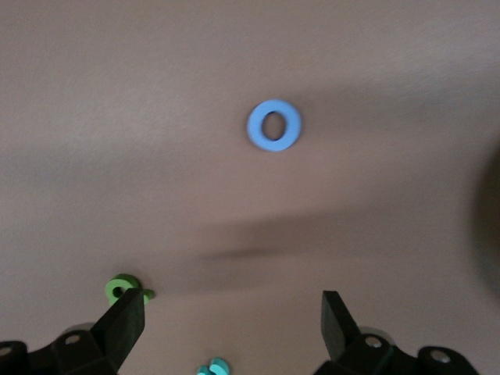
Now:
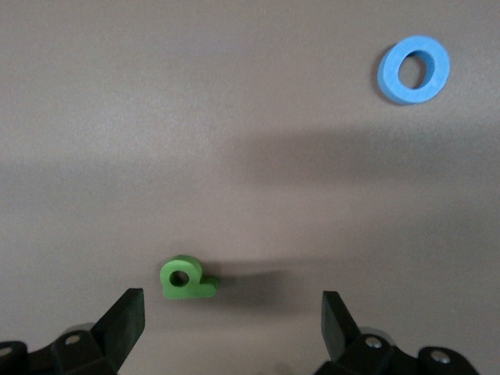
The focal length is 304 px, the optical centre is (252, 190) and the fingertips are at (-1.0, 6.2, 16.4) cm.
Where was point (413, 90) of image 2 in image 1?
[273, 142]
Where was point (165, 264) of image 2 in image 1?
[108, 282]
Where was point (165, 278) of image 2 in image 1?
[109, 291]
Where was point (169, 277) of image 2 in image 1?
[112, 291]
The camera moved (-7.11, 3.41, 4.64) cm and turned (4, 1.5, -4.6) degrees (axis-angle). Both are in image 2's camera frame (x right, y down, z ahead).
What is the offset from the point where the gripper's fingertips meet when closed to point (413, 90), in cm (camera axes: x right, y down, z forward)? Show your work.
Match in image 1: (273, 142)
Lens distortion: small
With the camera's turn undone = (273, 142) rotated by (-4, -1.5, 4.6) degrees = (268, 165)
Parallax in x = 268 − 413 = -145 px
Pixels from centre = 268 − 252 = 16 px
Depth = (focal length × move right − pixels from centre × move ahead) / parallax = (304 × (-7.11) − 16 × 4.64) / (-145) = (-2161.44 − 74.24) / (-145) = -2235.68 / (-145) = 15.4 cm
Right of the camera ≈ 8.3 cm
Down from the camera ≈ -5.2 cm
From the fingertips = (right, down, depth) − fingertips = (8.3, -5.2, 15.4) − (-1.0, 6.2, 16.4) = (9.3, -11.4, -1.0) cm
Between the fingers? no
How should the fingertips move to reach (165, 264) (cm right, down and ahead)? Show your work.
Match in image 1: (108, 282)
Lens distortion: small
With the camera's turn undone = (108, 282) rotated by (-4, -1.5, 4.6) degrees = (87, 294)
Parallax in x = 87 − 165 = -78 px
Pixels from centre = 87 − 252 = -165 px
Depth = (focal length × move right − pixels from centre × move ahead) / parallax = (304 × (-7.11) − (-165) × 4.64) / (-78) = (-2161.44 − (-765.6)) / (-78) = -1395.84 / (-78) = 17.9 cm
Right of the camera = (x − centre x) × depth / focal length = (165 − 252) × 17.9 / 304 = -5.1 cm
Down from the camera = (y − centre y) × depth / focal length = (264 − 190) × 17.9 / 304 = 4.4 cm
From the fingertips = (right, down, depth) − fingertips = (-5.1, 4.4, 17.9) − (-1.0, 6.2, 16.4) = (-4.1, -1.8, 1.5) cm
Between the fingers? no
